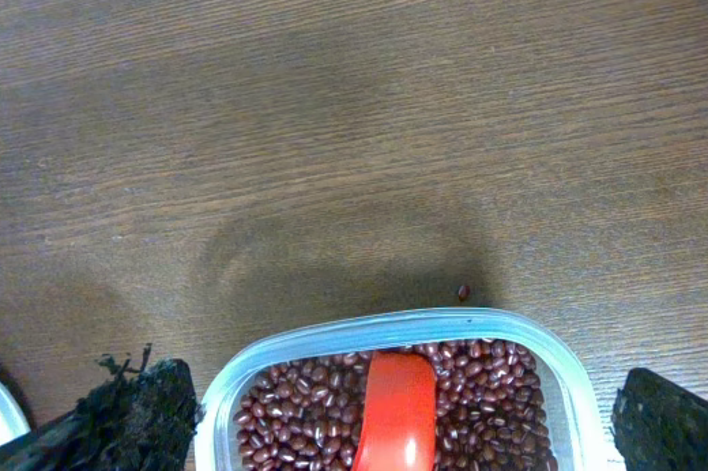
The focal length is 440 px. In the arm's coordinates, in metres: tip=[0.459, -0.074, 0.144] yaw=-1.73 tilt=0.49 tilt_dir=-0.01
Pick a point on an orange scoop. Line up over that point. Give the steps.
Orange scoop: pixel (398, 430)
Going straight down, the gripper lands at: (428, 325)
Gap right in the image ≈ -0.012 m
Gap up in the image ≈ -0.043 m
Image right, in the arm's axes = (cos(yaw), sin(yaw)) = (cos(-1.73), sin(-1.73)) = (-0.159, -0.987)
Image up, in the arm's axes = (-sin(yaw), cos(yaw)) = (0.987, -0.159)
Move = gap right × image right + gap up × image up = -0.012 × (-0.159, -0.987) + (-0.043) × (0.987, -0.159) = (-0.041, 0.019) m
Goal = tip + move = (0.459, -0.074) + (-0.041, 0.019) = (0.418, -0.055) m
Length of the move = √((-0.041)² + 0.019²) = 0.045 m
Lined up before moving (within 0.02 m)? 0.045 ≥ 0.02, so no
